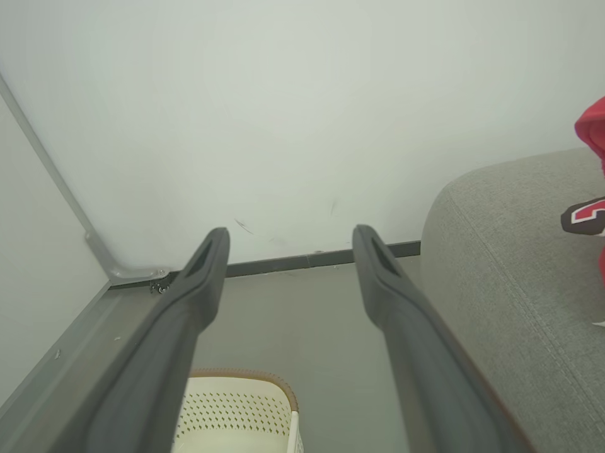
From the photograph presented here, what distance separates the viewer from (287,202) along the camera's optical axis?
0.88m

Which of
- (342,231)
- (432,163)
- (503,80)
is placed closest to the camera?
(503,80)

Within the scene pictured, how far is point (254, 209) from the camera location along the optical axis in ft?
2.94

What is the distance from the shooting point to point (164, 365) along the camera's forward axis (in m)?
0.07

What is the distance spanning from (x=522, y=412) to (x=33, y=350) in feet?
3.30

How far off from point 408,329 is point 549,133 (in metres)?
0.86

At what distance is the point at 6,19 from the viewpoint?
0.70m

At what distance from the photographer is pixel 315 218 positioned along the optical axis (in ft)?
2.93

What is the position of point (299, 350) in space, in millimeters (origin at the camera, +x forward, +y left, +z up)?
(732, 8, -298)

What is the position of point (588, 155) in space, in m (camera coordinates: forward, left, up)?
(0.433, -0.368, 0.091)

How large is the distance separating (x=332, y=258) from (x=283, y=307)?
21.4 cm

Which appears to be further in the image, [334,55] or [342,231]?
[342,231]

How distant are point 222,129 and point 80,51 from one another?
1.254 ft

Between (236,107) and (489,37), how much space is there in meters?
0.54

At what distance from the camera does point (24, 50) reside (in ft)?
2.41

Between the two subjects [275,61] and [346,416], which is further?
[275,61]

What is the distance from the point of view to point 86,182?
35.66 inches

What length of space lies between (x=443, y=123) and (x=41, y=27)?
962mm

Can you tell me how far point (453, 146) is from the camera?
2.512 ft

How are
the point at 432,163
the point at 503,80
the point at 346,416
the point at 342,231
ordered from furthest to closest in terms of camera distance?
the point at 342,231
the point at 432,163
the point at 503,80
the point at 346,416

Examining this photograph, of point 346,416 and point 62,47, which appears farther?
point 62,47

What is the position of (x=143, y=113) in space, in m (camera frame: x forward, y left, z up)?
(0.788, 0.406, 0.290)

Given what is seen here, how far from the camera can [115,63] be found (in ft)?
2.42
